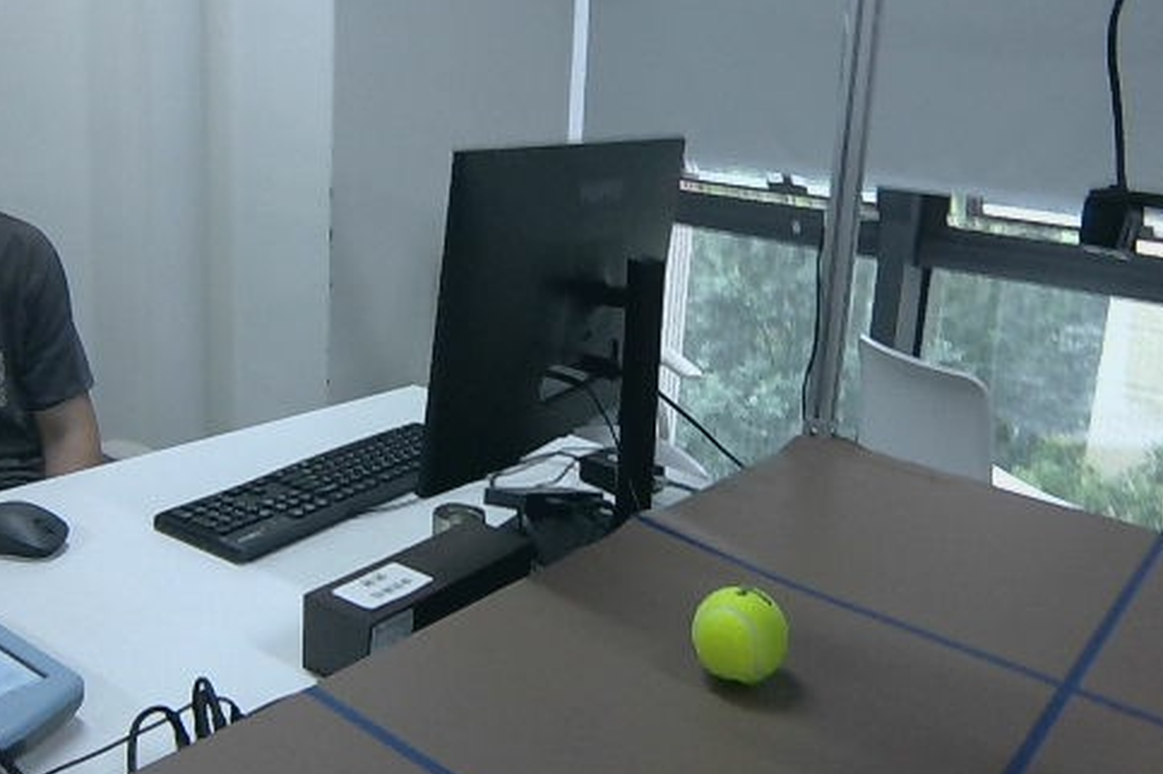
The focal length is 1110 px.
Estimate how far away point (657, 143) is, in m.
1.279
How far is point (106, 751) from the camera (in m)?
0.827
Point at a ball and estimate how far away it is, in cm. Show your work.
Position in the image: (738, 621)
Edges: (740, 587), (740, 681)
Span in pixels = 681 − 587 = 94 px
Actual span ≈ 6.4 cm
Distance = focal length × actual span / span in pixels = 1110 × 6.4 / 94 = 75.6 cm
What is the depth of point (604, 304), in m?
1.222
